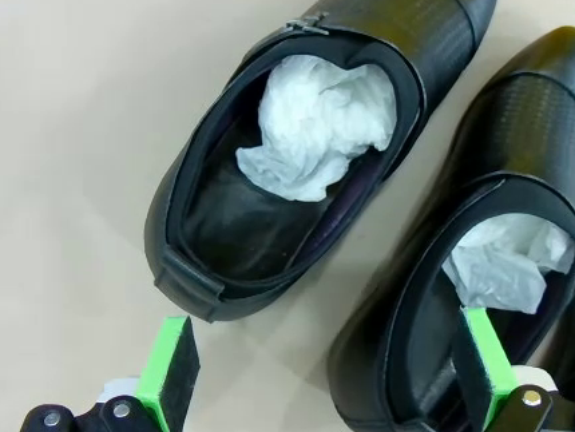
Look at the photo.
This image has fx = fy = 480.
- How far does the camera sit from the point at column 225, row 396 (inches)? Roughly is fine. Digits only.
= 10
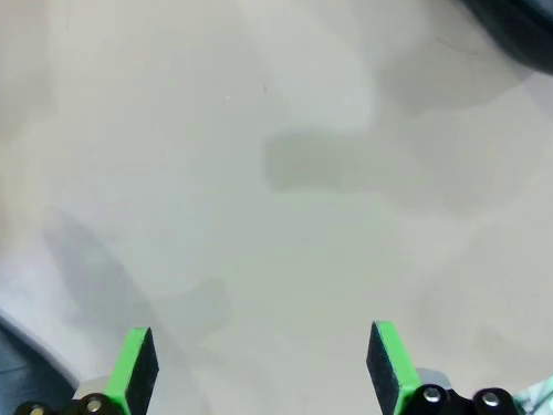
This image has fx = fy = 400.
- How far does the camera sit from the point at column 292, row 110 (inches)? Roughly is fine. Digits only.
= 10
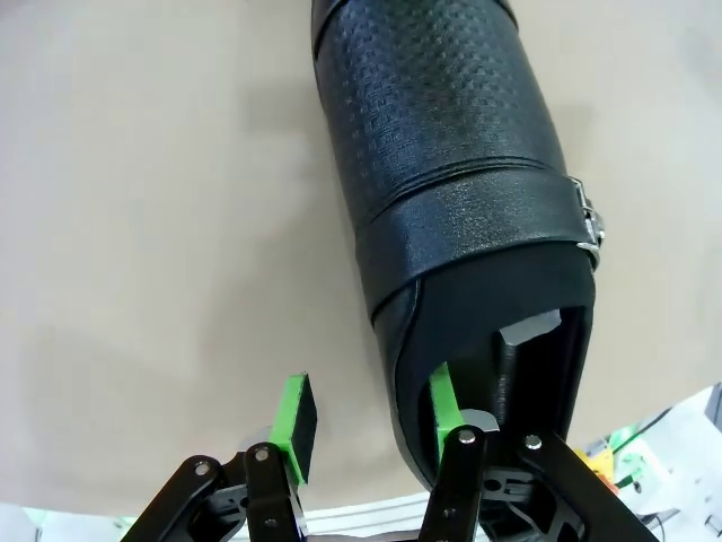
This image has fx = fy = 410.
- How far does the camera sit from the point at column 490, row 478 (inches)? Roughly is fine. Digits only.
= 4
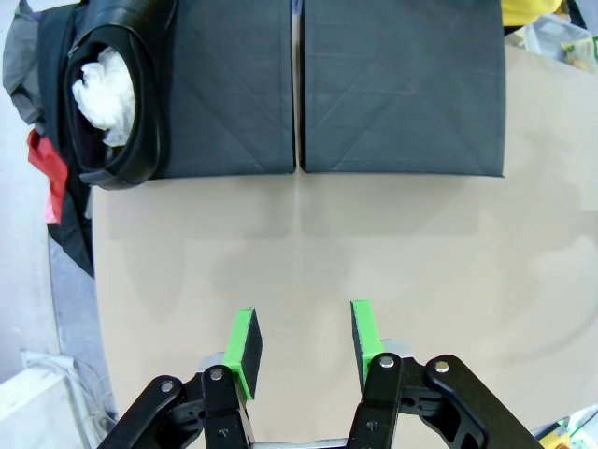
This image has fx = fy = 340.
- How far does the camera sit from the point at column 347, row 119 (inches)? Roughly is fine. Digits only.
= 12
